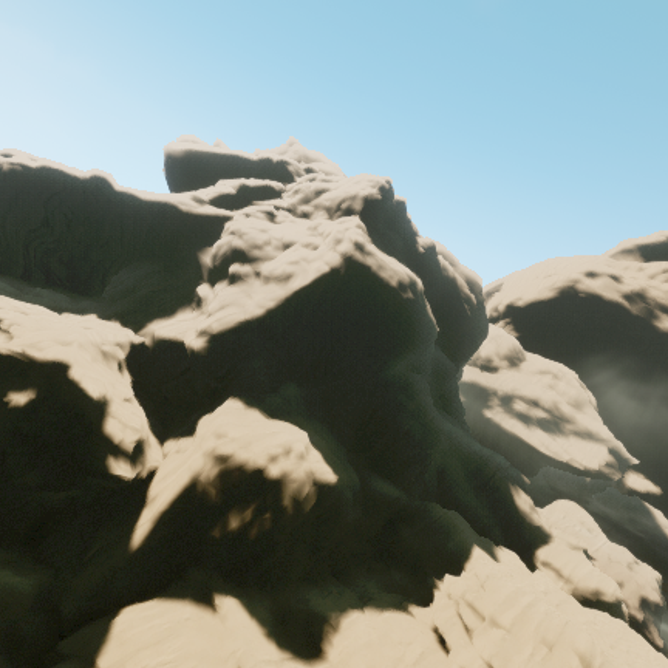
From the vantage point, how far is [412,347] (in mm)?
44203

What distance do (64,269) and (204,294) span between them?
15488 millimetres

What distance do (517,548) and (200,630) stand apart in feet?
115

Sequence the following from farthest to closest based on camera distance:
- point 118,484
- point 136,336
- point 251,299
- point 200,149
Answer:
1. point 200,149
2. point 251,299
3. point 136,336
4. point 118,484

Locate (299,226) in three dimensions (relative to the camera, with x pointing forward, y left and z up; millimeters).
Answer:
(49894, 3666, 11098)

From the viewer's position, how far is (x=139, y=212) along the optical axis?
150ft

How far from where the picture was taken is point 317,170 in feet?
211

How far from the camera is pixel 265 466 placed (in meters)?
28.9

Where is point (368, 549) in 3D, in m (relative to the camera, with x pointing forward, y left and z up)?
(34.30, -2.15, -14.26)

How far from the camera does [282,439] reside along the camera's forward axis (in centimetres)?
3053

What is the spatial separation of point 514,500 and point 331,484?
2719cm

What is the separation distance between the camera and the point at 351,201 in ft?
172

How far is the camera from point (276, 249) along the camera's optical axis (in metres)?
45.1

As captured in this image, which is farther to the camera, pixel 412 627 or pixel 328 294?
pixel 328 294

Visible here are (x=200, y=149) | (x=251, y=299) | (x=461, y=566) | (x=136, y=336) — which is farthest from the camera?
(x=200, y=149)

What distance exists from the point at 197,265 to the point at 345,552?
1039 inches

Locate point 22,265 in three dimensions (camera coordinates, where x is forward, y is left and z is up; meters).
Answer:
(43.38, 29.35, 6.53)

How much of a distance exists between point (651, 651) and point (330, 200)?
44.9 m

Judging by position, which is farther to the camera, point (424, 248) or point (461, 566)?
point (424, 248)

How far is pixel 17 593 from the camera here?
2313 cm

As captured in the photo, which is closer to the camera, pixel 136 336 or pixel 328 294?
pixel 136 336

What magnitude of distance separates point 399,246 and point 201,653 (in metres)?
43.6

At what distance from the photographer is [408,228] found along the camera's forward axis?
65.1 m
